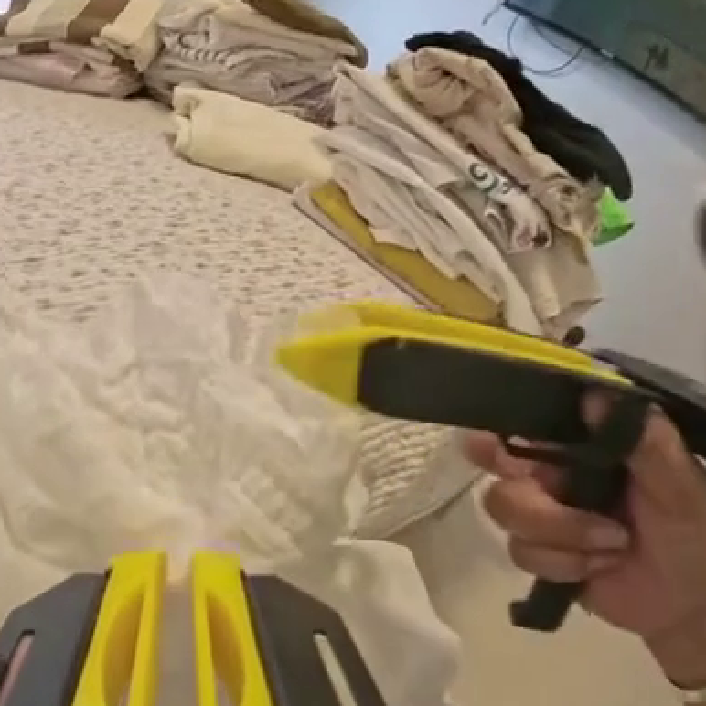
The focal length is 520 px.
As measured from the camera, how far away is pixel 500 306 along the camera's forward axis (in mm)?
609

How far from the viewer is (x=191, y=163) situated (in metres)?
0.712

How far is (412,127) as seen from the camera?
0.624m

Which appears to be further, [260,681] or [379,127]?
[379,127]

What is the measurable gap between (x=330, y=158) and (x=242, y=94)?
37.9 centimetres

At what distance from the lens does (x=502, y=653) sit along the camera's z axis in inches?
42.90

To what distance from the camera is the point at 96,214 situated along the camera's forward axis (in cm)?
47.7

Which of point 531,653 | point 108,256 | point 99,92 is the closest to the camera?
point 108,256

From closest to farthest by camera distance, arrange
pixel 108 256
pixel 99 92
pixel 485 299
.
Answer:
pixel 108 256
pixel 485 299
pixel 99 92

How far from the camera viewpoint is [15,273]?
0.349 m

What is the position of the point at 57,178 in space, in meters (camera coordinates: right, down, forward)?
(-0.305, -0.219, 0.525)

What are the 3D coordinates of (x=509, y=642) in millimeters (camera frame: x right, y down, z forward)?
(421, 653, 1129)

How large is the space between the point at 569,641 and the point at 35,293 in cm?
149.2

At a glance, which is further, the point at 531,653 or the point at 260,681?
the point at 531,653

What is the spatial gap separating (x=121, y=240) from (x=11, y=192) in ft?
0.480

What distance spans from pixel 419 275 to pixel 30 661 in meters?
0.599

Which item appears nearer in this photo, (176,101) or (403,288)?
(403,288)

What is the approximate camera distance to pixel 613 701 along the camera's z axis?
1.184 m

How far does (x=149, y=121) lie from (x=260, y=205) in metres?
0.391

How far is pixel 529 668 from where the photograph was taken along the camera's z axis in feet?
3.619

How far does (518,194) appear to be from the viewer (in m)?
0.591

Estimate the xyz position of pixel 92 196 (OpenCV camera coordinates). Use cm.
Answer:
(-25.6, -18.3, 51.2)

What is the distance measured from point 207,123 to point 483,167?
1.257 ft
